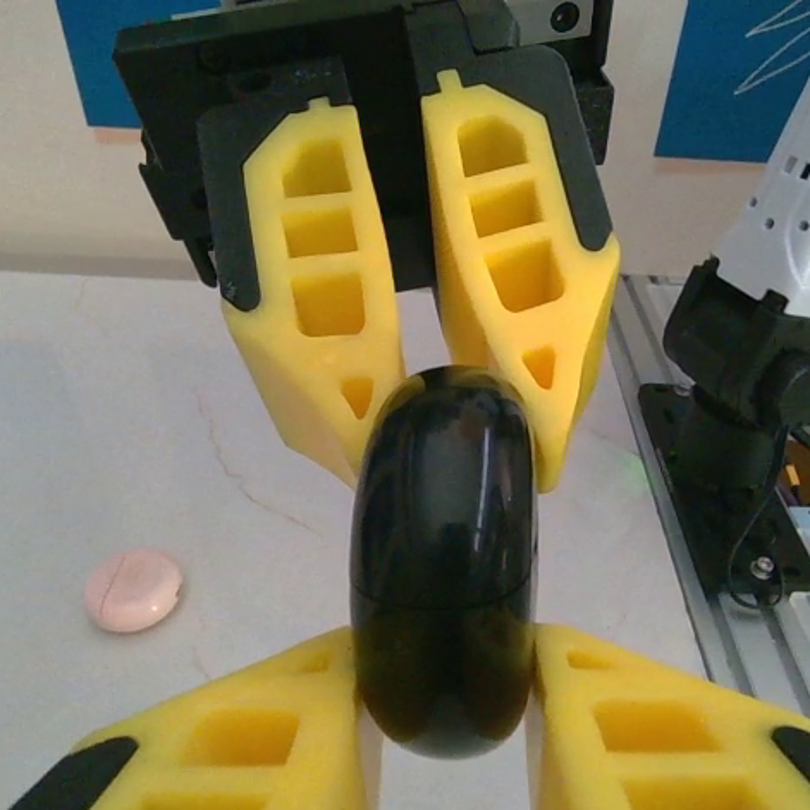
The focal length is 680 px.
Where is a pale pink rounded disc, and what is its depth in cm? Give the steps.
Position in the image: (135, 585)
Edge pixels: (85, 590), (179, 590)
Apparent size = 179 - 85 = 94 px
True size ≈ 4.8 cm
Distance from the camera = focal length · true size / apparent size = 680 · 4.8 / 94 = 34.7 cm
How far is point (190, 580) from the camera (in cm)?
38.4
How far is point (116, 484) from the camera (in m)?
0.44
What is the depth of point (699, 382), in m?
0.40
